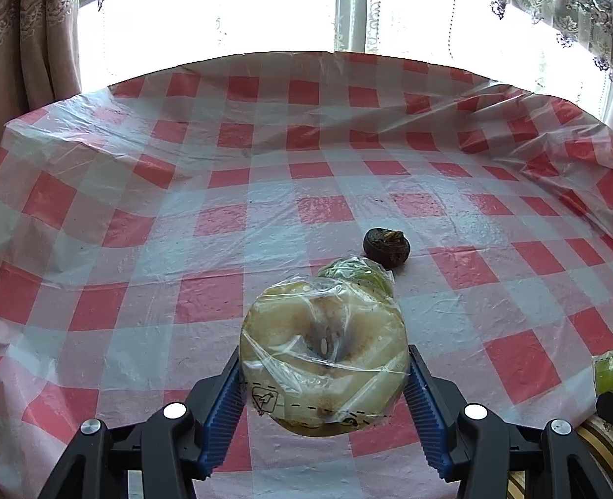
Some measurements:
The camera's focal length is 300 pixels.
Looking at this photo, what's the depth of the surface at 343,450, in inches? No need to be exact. 6 in
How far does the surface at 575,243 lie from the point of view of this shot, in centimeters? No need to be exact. 30 cm
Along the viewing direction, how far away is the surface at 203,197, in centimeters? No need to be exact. 37 cm
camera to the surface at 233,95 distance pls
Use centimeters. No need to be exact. 50 cm
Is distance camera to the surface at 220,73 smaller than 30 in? yes
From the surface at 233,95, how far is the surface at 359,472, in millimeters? 574 mm
